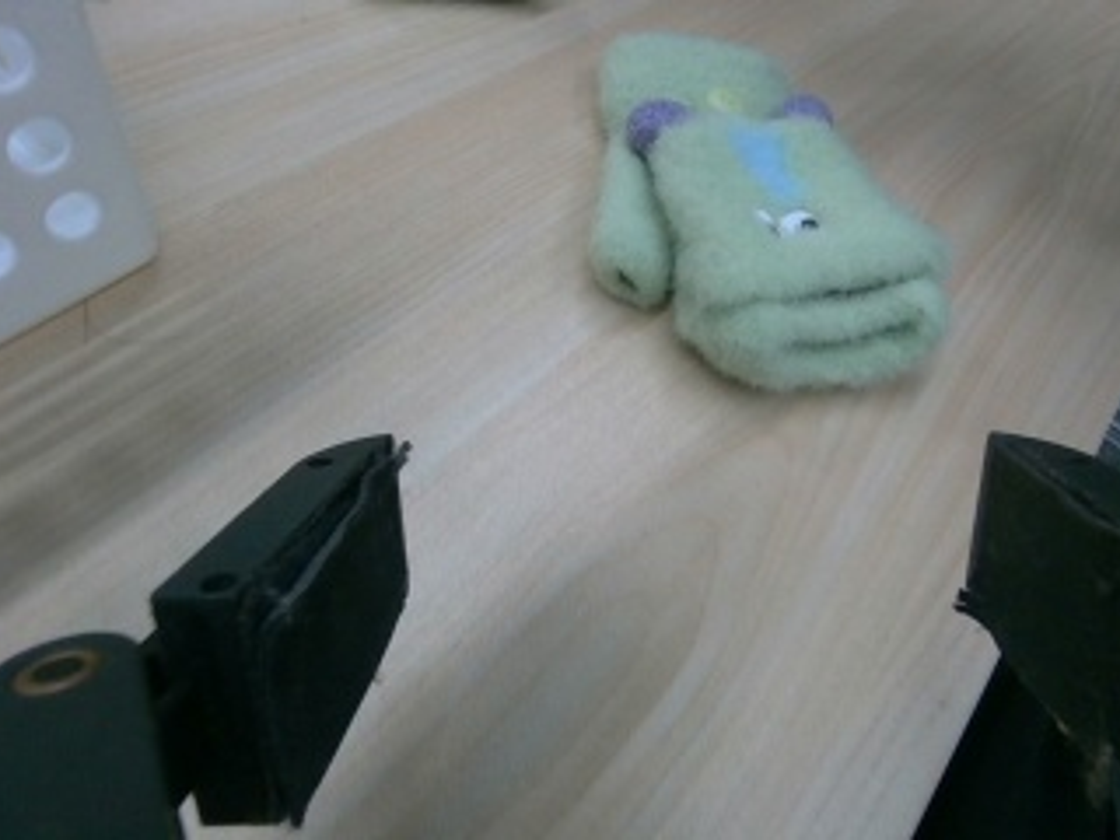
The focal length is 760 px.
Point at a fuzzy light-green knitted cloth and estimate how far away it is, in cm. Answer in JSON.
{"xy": [750, 229], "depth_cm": 17.1}
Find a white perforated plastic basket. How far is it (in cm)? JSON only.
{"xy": [19, 211], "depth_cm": 12.4}
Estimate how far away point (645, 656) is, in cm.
13.9
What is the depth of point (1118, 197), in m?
0.262
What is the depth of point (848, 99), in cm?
25.5
